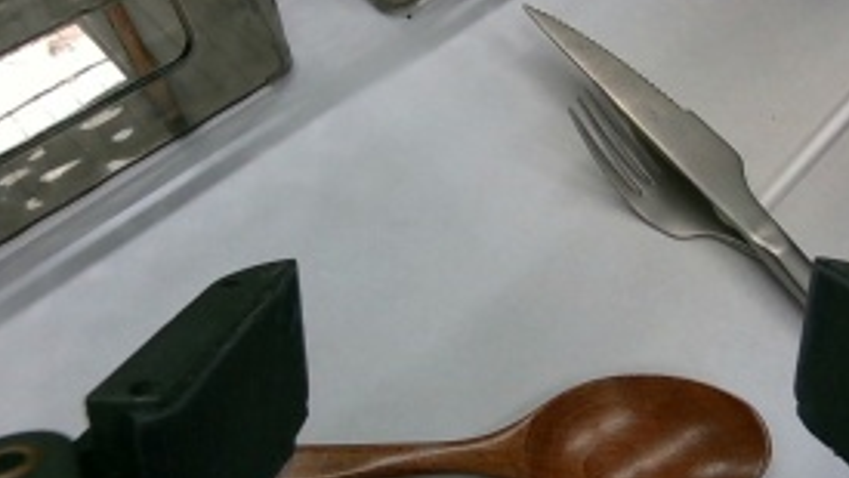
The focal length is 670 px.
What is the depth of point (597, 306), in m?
0.215
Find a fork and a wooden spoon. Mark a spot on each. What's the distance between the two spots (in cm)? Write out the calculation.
Fork: at (662, 195), depth ≈ 23.1 cm
Wooden spoon: at (643, 448), depth ≈ 18.4 cm
Gap across the image ≈ 7.5 cm
Depth gap = 23.1 - 18.4 = 4.7 cm
Straight-line distance = √(gap across the image² + depth gap²) = √(7.5² + 4.7²) = 8.9 cm
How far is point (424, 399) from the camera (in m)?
0.199
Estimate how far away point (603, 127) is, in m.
0.236
